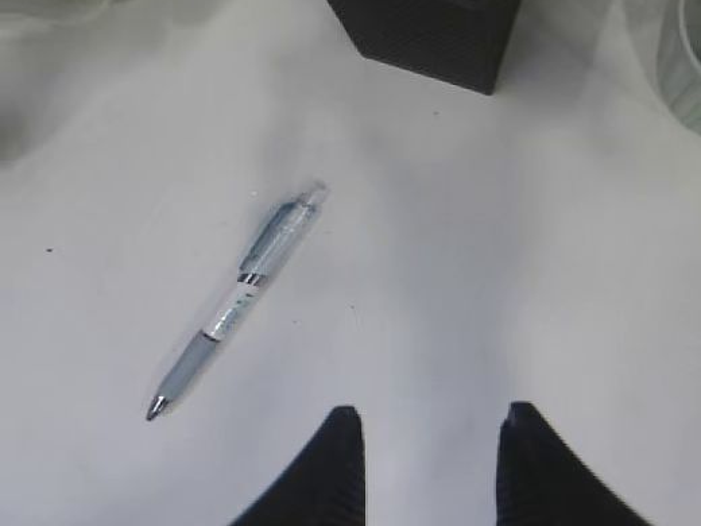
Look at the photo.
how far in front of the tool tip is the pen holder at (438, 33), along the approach Estimated 7.4 inches.
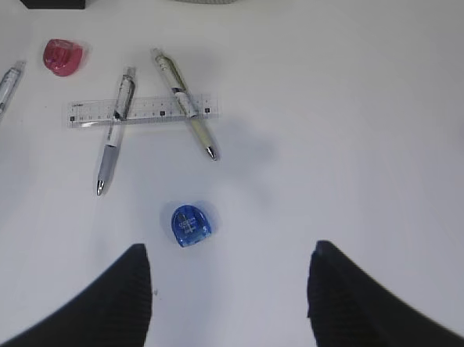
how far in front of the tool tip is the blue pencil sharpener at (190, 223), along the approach Estimated 9.4 inches.
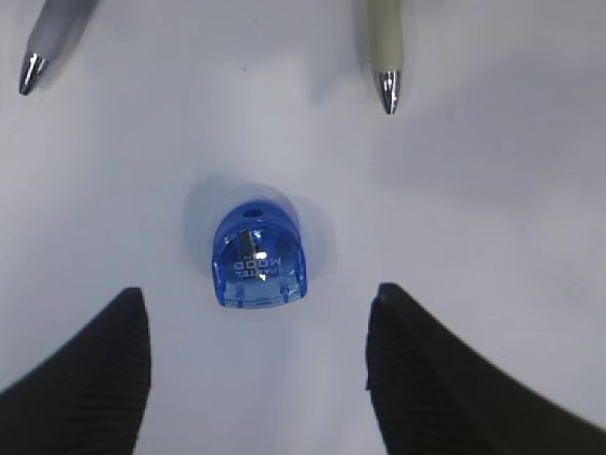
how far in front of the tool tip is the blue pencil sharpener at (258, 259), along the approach Estimated 2.8 inches.
